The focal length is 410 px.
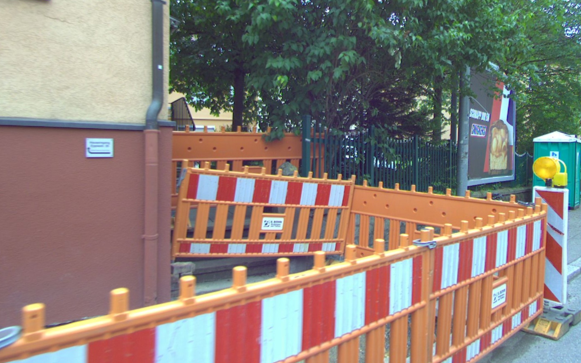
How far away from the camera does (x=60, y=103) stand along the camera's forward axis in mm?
3370

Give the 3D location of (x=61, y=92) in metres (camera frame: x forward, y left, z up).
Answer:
(3.36, 1.89, 0.71)

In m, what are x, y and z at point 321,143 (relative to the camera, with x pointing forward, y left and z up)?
(5.41, -0.41, 0.49)

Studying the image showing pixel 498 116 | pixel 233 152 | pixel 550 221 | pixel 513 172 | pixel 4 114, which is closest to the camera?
pixel 4 114

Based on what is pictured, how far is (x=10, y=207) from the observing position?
3.19 metres

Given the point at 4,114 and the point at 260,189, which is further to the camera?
the point at 260,189

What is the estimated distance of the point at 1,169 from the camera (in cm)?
315

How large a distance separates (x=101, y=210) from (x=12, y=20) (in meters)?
1.61

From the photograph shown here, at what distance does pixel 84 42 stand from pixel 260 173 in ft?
8.03

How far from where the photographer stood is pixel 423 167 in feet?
25.5

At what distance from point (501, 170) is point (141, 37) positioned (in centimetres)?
985

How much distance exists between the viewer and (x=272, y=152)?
5248 millimetres

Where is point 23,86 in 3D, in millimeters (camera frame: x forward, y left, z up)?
(3238, 2117, 731)

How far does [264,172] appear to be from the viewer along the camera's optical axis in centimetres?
520

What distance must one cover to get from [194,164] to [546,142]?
11529 millimetres

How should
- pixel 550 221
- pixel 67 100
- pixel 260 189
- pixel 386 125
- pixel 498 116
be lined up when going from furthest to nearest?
pixel 498 116 → pixel 550 221 → pixel 386 125 → pixel 260 189 → pixel 67 100

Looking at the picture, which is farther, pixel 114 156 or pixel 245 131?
pixel 245 131

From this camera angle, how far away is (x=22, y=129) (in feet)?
10.5

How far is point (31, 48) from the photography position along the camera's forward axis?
3.25m

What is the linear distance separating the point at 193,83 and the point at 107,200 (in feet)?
27.2

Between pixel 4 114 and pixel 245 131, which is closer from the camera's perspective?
pixel 4 114

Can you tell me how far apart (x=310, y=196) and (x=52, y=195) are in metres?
2.59

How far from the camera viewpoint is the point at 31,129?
319 cm
